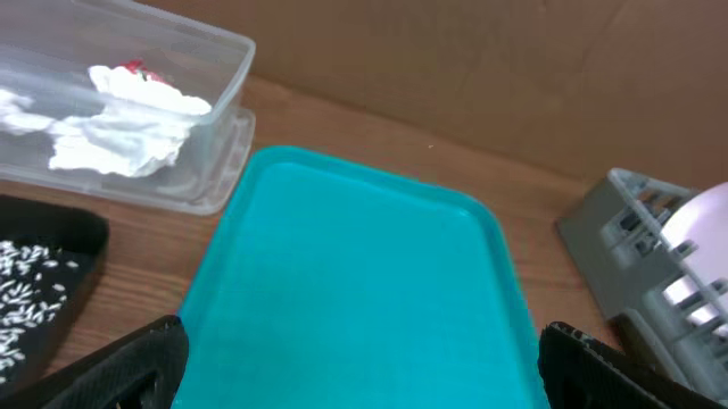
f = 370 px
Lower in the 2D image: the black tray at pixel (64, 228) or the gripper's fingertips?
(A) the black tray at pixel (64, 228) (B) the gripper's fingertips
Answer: B
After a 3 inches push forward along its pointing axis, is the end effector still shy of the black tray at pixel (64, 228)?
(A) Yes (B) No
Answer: A
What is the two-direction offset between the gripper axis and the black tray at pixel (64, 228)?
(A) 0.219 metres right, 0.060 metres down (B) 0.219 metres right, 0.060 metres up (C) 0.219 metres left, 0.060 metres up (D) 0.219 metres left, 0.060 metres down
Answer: D
